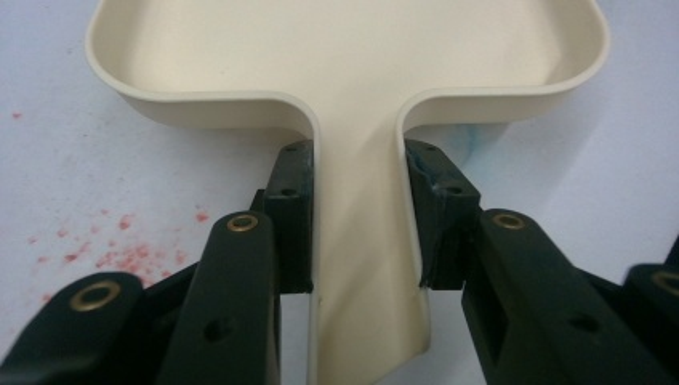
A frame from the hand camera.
(1) The surface at column 146, row 204 — depth, in meters? Just the number.
Solution: 0.145
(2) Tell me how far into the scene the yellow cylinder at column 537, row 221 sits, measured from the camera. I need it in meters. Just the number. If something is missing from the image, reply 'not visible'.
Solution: not visible
(3) Range to the dustpan handle at column 361, row 265, in meters? Just the number. If something is missing from the image, reply 'not visible'.
Solution: 0.103
(4) Which of these is closer to the viewer: the surface at column 293, row 172 or the surface at column 170, row 300?
Solution: surface at column 170, row 300
